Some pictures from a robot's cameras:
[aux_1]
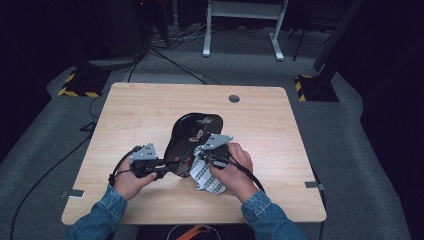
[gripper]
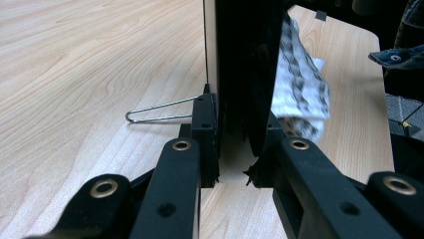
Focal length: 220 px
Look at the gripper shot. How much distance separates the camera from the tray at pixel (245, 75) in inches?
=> about 2.5 inches
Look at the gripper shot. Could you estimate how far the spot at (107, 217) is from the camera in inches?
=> about 2.0 inches
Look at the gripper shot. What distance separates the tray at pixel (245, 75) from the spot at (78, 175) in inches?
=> about 5.8 inches
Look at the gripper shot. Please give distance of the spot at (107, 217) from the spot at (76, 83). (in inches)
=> about 8.0 inches
